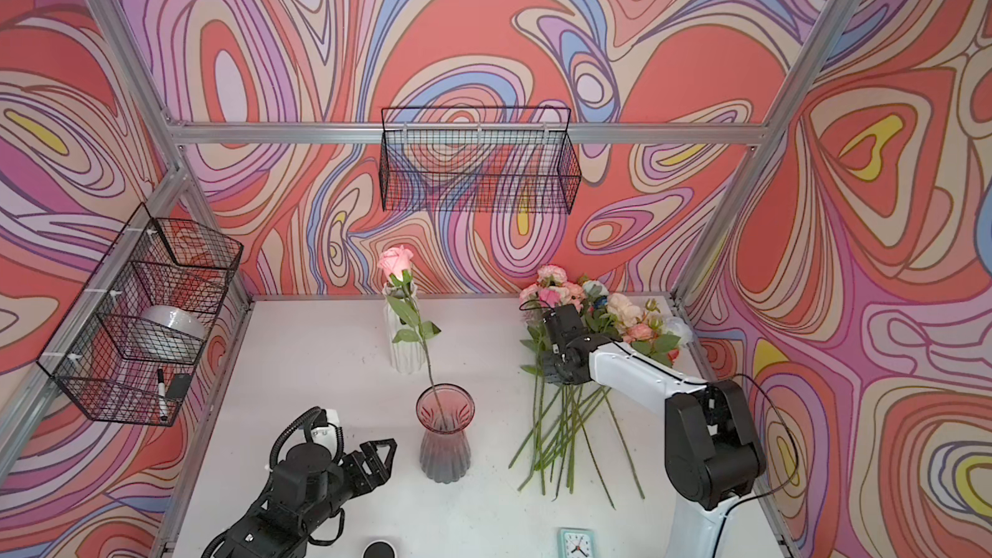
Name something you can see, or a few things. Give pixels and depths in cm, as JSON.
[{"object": "pink grey glass vase", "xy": [444, 411], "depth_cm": 82.0}, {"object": "mint green small clock", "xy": [577, 546], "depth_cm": 80.9}]
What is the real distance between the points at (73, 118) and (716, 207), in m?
1.278
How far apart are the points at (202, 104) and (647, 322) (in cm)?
106.7
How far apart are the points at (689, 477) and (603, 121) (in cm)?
74.2
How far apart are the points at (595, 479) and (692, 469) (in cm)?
40.1
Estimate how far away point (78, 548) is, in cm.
68.8
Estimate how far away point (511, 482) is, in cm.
90.9
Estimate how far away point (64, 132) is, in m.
0.681
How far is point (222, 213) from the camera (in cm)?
106.7
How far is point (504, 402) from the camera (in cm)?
101.8
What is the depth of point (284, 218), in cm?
109.1
